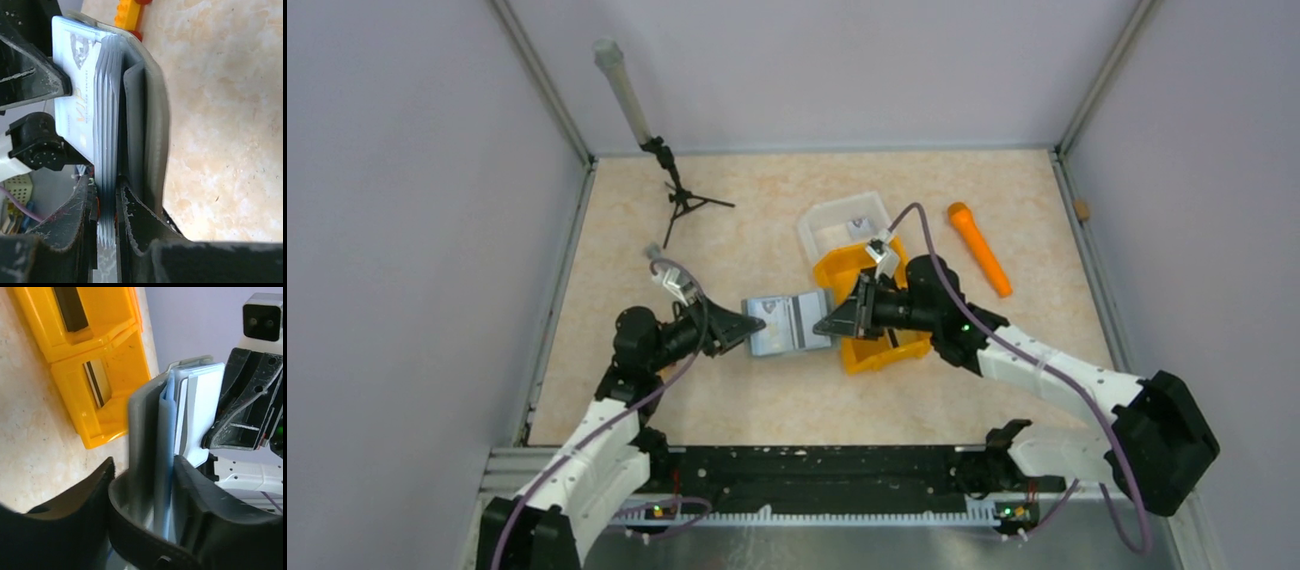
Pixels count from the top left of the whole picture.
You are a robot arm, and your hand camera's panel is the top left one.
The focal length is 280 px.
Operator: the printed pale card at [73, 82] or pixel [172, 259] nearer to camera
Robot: pixel [172, 259]
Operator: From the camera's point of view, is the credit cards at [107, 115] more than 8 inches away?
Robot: no
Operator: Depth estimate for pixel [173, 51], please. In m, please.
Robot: 0.375 metres
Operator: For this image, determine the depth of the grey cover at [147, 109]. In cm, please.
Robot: 12.4 centimetres
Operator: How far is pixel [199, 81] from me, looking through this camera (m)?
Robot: 0.339 metres
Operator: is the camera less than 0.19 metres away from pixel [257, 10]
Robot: no
